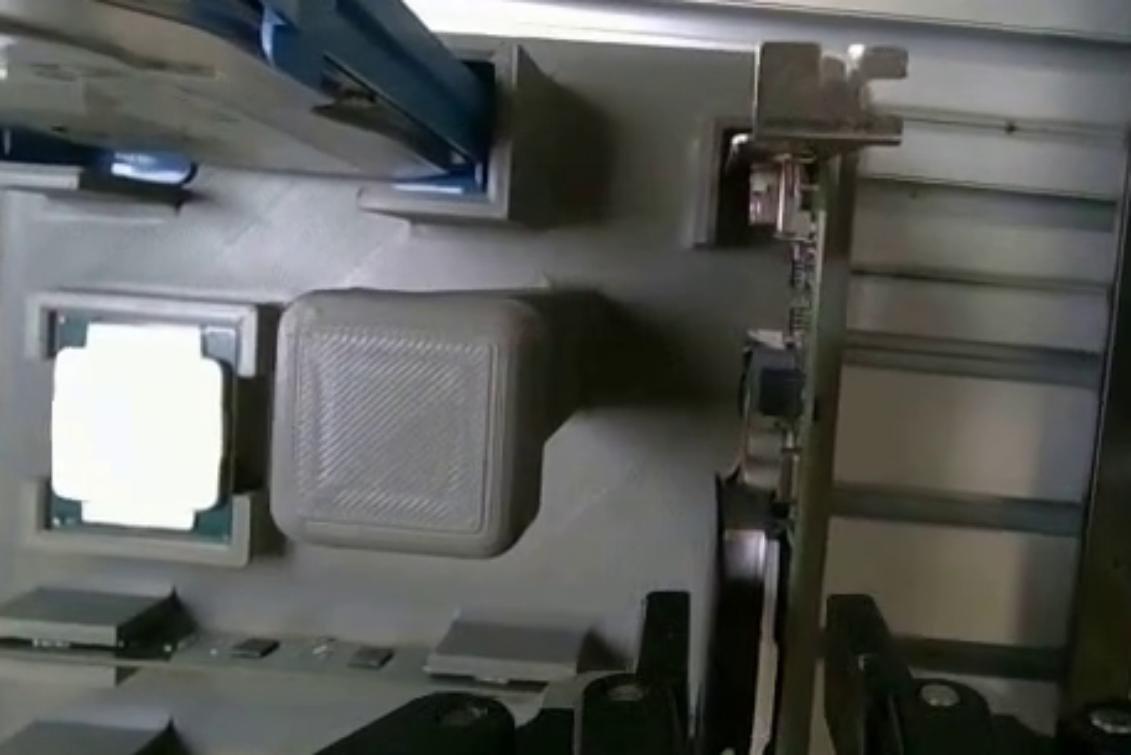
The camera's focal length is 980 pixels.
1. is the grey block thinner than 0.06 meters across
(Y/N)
Y
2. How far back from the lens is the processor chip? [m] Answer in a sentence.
Seen from the camera, the processor chip lies at a depth of 0.235 meters.
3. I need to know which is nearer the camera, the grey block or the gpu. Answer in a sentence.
Looking at the grey block and the gpu, the camera sits closer to the grey block.
